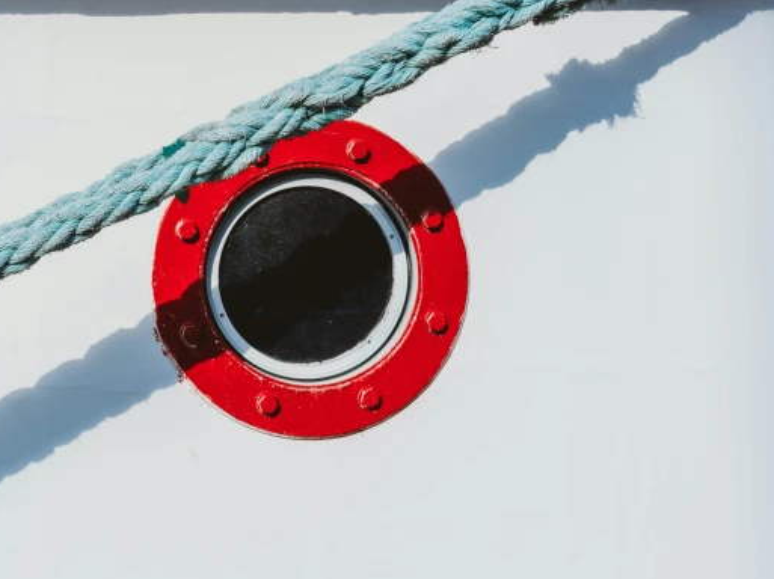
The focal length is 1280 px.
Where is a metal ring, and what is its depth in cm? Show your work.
Pixel: (379, 327)
Edges: (275, 177), (353, 371)
Apparent size = √((353 - 275)² + (371 - 177)²) = 209 px
True size ≈ 20.2 cm
Distance from the camera = focal length × true size / apparent size = 1280 × 20.2 / 209 = 123.7 cm
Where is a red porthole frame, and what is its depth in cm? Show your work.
Pixel: (370, 380)
Edges: (180, 371), (454, 211)
Apparent size = √((454 - 180)² + (371 - 211)²) = 317 px
True size ≈ 30.2 cm
Distance from the camera = focal length × true size / apparent size = 1280 × 30.2 / 317 = 121.9 cm
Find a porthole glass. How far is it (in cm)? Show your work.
Pixel: (308, 276)
Edges: (302, 380), (316, 172)
Apparent size = √((316 - 302)² + (380 - 172)²) = 208 px
True size ≈ 20.1 cm
Distance from the camera = focal length × true size / apparent size = 1280 × 20.1 / 208 = 123.7 cm
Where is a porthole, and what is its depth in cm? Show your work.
Pixel: (313, 285)
Edges: (177, 367), (448, 201)
Apparent size = √((448 - 177)² + (367 - 201)²) = 318 px
True size ≈ 30.5 cm
Distance from the camera = focal length × true size / apparent size = 1280 × 30.5 / 318 = 122.8 cm
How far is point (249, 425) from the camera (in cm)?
121.3
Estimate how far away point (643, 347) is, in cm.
123.6
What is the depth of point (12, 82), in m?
1.23
